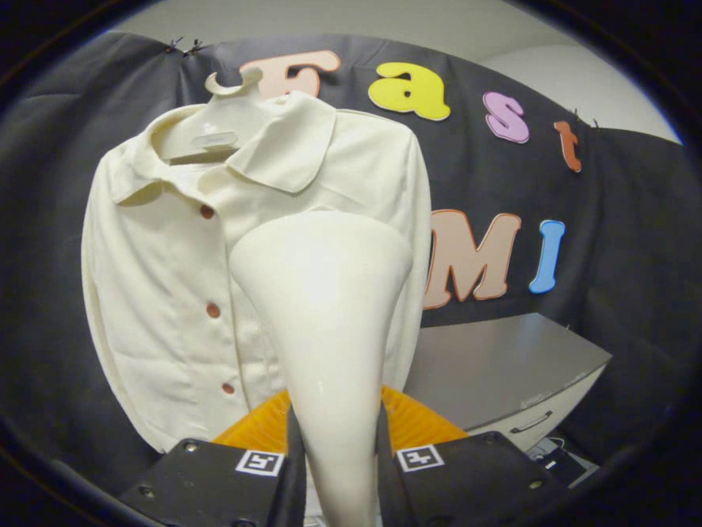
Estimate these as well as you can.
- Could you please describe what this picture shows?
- A gripper holds a smooth white flared object in front of a cream button-up garment on a hanger, with colourful letters on a black cloth backdrop and a grey-topped cabinet to the right.
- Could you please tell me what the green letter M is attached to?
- The M is beige, on black fabric.
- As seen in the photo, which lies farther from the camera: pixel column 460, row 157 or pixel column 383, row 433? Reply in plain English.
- I think pixel column 460, row 157.
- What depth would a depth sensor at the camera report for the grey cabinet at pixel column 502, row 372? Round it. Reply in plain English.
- Close to 0.36 m.
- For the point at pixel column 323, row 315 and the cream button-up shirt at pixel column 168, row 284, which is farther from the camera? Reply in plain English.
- The cream button-up shirt is deeper.
